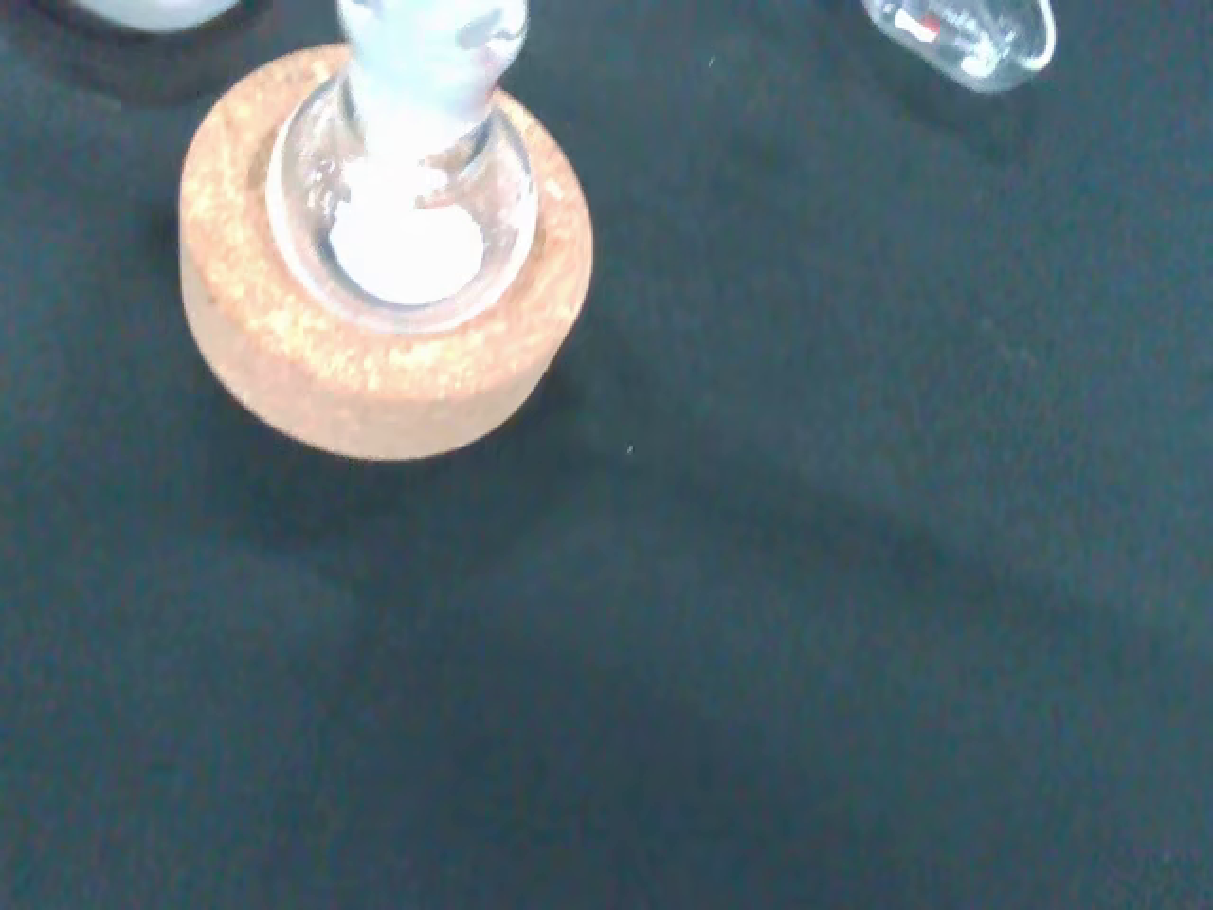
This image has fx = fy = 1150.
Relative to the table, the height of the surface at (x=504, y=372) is three centimetres.
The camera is twenty-two centimetres above the table.
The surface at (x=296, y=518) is zero centimetres above the table.
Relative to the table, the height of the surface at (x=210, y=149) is three centimetres.
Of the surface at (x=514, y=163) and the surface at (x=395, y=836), the surface at (x=514, y=163) is higher.
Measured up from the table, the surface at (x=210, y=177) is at three centimetres.
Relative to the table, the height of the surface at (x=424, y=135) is six centimetres.
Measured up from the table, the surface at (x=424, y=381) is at three centimetres.
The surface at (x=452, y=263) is three centimetres above the table.
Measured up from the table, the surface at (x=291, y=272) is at three centimetres.
